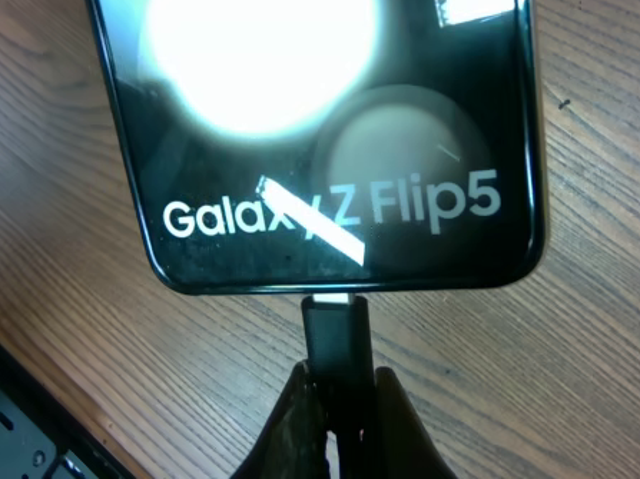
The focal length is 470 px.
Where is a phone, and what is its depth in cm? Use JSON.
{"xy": [324, 85], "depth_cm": 6.9}
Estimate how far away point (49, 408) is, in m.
0.327
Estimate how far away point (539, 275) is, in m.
0.261
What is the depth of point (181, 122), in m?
0.075
